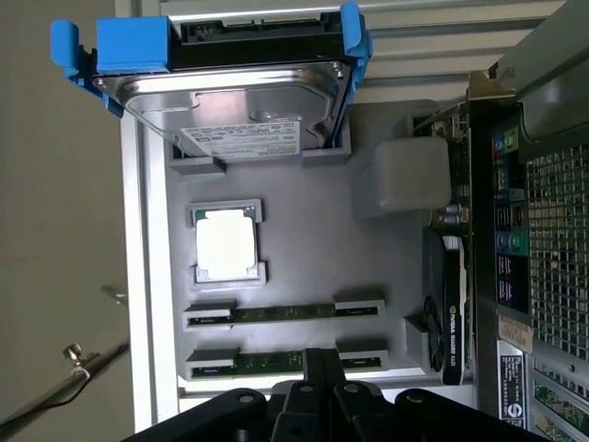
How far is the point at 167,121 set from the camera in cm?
17.1

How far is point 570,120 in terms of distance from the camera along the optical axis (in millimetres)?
195

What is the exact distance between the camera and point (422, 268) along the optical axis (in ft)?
0.82

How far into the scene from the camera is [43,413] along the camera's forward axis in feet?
1.25

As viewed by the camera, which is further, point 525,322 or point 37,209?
point 37,209

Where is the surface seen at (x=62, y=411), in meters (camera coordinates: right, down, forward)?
(-0.764, 0.613, 1.181)

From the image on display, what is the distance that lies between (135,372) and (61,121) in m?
1.20

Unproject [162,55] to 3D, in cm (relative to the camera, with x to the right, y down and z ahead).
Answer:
(-4.7, -6.0, 12.8)

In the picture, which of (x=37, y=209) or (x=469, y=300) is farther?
(x=37, y=209)

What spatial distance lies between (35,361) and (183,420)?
143.0 centimetres

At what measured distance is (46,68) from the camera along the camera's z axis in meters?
1.20

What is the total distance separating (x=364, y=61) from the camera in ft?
0.45

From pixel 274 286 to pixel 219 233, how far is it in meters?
0.06

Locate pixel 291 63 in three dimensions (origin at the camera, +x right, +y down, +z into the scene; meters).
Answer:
(-0.001, -0.060, 0.134)

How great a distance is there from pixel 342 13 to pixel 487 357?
0.848 feet

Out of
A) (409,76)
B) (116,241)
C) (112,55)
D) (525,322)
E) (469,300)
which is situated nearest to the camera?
(112,55)

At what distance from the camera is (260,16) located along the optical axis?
29.2 centimetres

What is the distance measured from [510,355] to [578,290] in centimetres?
10.2

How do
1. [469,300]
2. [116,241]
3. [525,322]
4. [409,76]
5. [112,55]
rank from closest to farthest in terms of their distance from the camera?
[112,55], [469,300], [525,322], [409,76], [116,241]

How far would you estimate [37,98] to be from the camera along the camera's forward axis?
3.935 feet

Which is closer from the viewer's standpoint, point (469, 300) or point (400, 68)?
point (469, 300)

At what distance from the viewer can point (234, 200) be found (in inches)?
11.11

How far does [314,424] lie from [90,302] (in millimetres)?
1288
